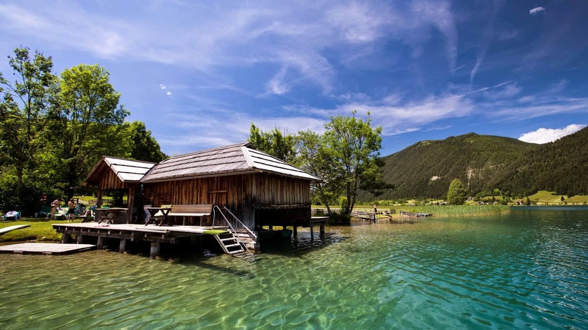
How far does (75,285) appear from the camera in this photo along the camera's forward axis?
8648mm

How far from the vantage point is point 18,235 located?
704 inches

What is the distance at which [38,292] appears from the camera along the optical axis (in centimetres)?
794

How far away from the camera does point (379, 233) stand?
24.1 meters

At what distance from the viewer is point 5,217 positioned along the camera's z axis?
2217cm

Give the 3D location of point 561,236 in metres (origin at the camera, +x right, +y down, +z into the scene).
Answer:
(21.80, 5.82, 20.58)

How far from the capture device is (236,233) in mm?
14906

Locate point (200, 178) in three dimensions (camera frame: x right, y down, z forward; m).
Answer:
(-6.23, 0.89, 16.81)

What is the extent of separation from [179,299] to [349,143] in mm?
36807

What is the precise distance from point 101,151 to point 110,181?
48.4ft

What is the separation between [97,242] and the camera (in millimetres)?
15773

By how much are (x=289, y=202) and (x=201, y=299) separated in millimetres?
11084

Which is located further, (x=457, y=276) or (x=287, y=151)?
(x=287, y=151)

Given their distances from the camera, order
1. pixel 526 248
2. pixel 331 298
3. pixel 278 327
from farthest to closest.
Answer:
pixel 526 248 > pixel 331 298 > pixel 278 327

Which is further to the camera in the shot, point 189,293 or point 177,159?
point 177,159

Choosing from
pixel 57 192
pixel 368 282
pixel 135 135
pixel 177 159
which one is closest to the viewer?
pixel 368 282

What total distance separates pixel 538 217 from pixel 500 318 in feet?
169

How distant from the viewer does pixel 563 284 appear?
896 cm

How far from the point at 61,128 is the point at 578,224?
6098 cm

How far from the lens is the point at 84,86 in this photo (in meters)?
30.6

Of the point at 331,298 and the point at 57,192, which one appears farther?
the point at 57,192

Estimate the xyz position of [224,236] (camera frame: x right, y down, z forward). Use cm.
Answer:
(-405, 419, 1480)

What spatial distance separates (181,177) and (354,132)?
30.1 metres
